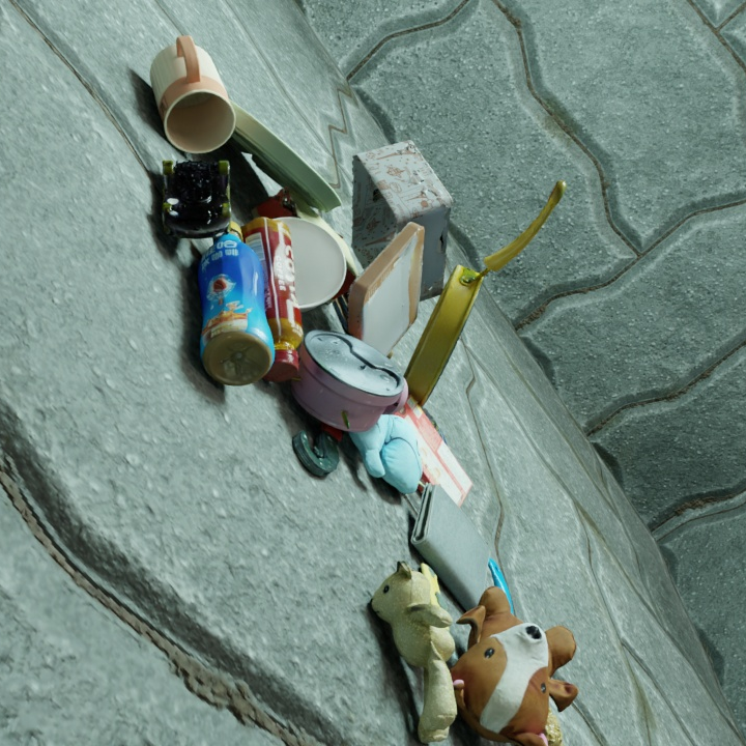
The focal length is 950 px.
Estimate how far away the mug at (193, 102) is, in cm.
109.6
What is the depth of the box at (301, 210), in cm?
125.9
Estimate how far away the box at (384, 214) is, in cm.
115.5
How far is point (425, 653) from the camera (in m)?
0.816
